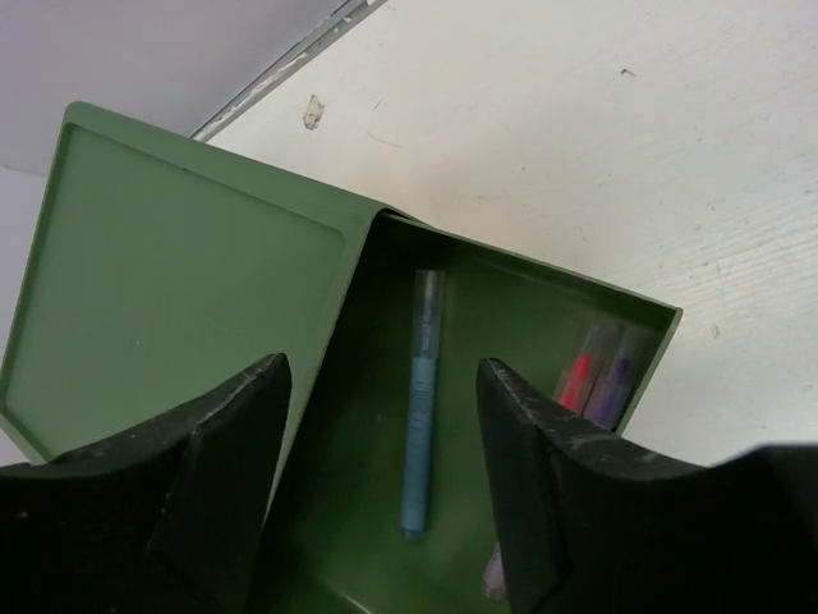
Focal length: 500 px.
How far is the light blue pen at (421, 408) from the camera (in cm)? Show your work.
True span ≈ 12.3 cm
Endpoints: (413, 538), (430, 270)
Apparent span = √((430 − 413)² + (538 − 270)²) = 269 px
Depth = focal length × true span ÷ apparent span = 500 × 12.3 ÷ 269 = 22.9 cm
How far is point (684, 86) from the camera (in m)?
0.314
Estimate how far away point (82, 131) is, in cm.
24.8
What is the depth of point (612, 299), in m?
0.175
